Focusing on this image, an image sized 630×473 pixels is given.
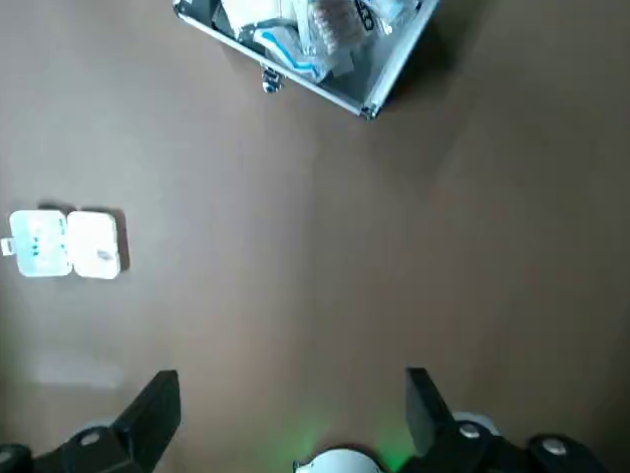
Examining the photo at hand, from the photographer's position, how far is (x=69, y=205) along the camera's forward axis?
2.045 feet

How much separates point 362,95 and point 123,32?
343 millimetres

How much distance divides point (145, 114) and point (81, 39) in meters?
0.129

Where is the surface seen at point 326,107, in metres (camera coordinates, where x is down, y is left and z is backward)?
(-0.180, -0.016, -0.545)

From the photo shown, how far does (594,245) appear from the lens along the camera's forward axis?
0.574m

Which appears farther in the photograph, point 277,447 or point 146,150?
point 277,447

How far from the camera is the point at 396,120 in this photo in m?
0.543

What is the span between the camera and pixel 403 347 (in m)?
0.654

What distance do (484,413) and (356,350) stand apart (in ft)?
0.844

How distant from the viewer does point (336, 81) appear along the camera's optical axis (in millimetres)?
530

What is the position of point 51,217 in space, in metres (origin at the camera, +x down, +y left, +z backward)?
(-0.030, 0.421, -0.618)

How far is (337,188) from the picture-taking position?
0.579 metres

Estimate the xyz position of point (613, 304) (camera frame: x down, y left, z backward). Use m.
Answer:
(0.107, -0.467, -0.600)

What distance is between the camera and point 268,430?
732mm

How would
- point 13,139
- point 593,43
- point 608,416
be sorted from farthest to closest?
1. point 608,416
2. point 13,139
3. point 593,43

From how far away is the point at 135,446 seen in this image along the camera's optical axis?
108mm

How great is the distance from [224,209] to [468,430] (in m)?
0.547

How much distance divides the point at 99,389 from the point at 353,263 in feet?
1.786

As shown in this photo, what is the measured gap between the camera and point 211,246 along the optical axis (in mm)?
625

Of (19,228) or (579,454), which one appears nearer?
(579,454)

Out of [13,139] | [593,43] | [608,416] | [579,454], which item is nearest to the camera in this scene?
[579,454]

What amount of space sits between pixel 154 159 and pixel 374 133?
330mm
